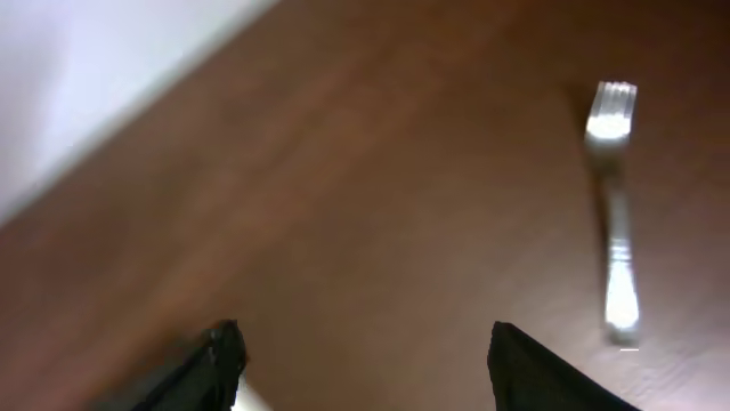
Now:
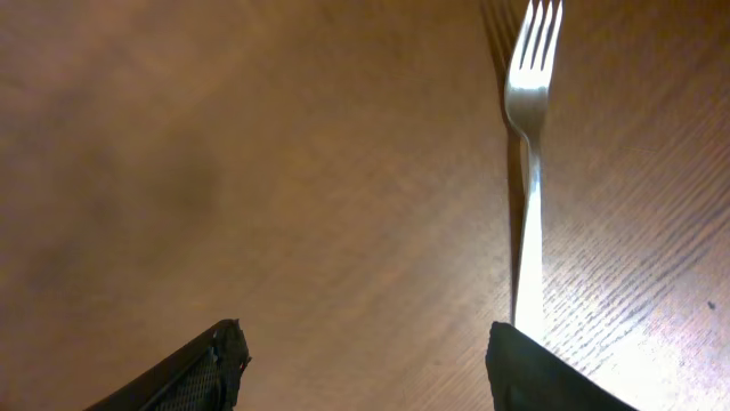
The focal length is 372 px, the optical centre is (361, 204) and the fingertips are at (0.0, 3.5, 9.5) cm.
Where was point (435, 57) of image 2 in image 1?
[531, 124]
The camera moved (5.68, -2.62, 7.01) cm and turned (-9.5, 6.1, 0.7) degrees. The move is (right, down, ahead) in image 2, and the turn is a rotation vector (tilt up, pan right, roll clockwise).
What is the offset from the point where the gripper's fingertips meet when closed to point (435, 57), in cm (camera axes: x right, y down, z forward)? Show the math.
Match in image 1: (531, 124)
Lens distortion: small
Without the rotation = (531, 124) rotated by (9.5, -6.1, -0.7) degrees = (491, 59)
Shift in x = 491 - 435 = 56 px
Pixels from centre = 491 - 361 = 130 px
Depth = (focal length * move right - pixels from centre * move ahead) / shift = (372 * 5.68 - 130 * 7.01) / 56 = (2112.96 - 911.3) / 56 = 1201.66 / 56 = 21.5 cm
Right of the camera = (x - centre x) * depth / focal length = (435 - 361) * 21.5 / 372 = 4.3 cm
Down from the camera = (y - centre y) * depth / focal length = (57 - 204) * 21.5 / 372 = -8.5 cm
From the fingertips = (right, down, depth) - fingertips = (4.3, -8.5, 21.5) - (0.0, 3.5, 9.5) = (4.3, -12.0, 12.0) cm
Between the fingers? no
